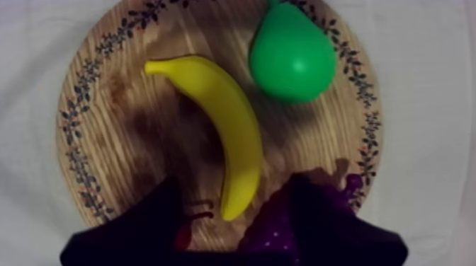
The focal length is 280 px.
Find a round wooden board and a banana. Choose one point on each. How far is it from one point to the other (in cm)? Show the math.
Round wooden board: at (136, 136), depth: about 21.8 cm
Banana: at (202, 81), depth: about 19.8 cm
Gap across the image: about 7.2 cm
Depth gap = 21.8 - 19.8 = 2.0 cm
Total distance = sqrt(gap across the image^2 + depth gap^2) = sqrt(7.2^2 + 2.0^2) = 7.5 cm
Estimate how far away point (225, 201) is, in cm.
21.9
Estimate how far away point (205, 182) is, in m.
0.239
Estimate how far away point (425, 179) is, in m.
0.295
